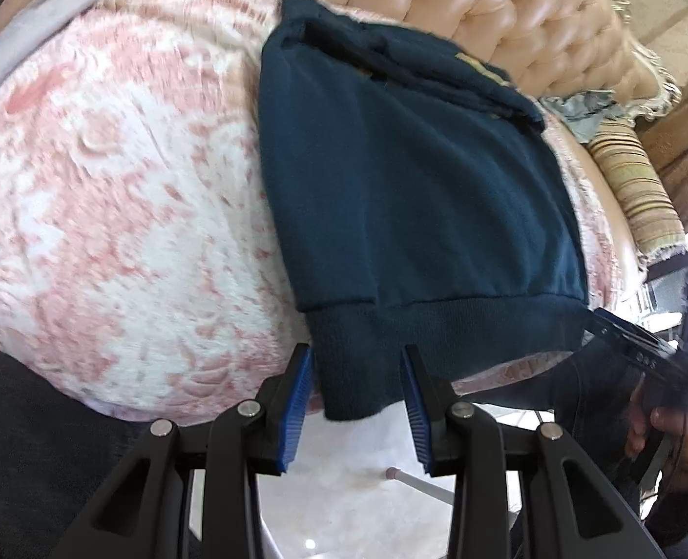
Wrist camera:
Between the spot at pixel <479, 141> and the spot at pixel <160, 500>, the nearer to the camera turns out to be the spot at pixel <160, 500>.
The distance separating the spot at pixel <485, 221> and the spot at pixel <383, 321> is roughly eleven centimetres.
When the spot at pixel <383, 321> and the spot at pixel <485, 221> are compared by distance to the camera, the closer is the spot at pixel <383, 321>.
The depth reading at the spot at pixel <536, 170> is twenty-six centimetres.
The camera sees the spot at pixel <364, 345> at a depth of fourteen centimetres.
